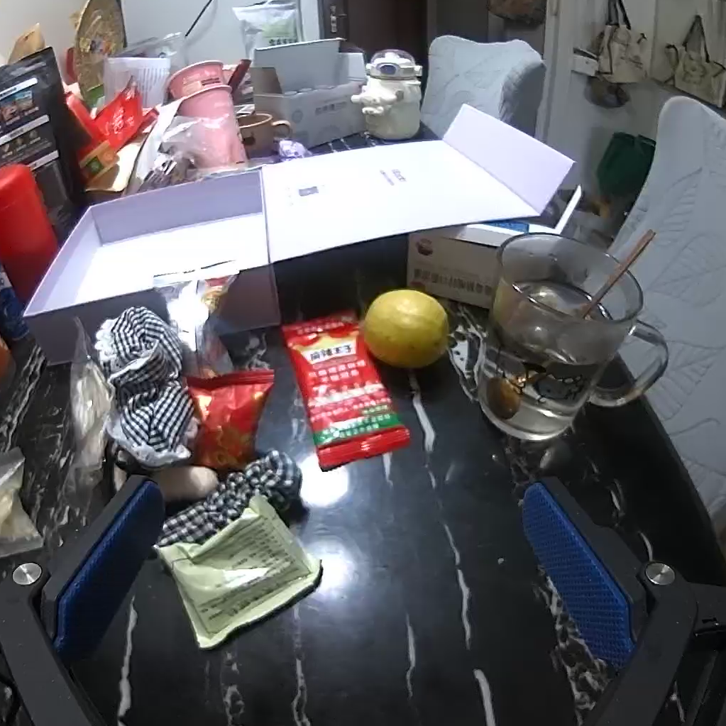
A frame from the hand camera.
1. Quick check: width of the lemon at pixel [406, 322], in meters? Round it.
Close to 0.06 meters.
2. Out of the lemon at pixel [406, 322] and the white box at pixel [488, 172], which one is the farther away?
The white box, it's more distant.
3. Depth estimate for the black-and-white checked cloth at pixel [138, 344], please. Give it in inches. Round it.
Roughly 10 inches from the viewpoint.
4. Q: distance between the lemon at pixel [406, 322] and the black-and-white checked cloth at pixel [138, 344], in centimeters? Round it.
It comes to 17 centimeters.
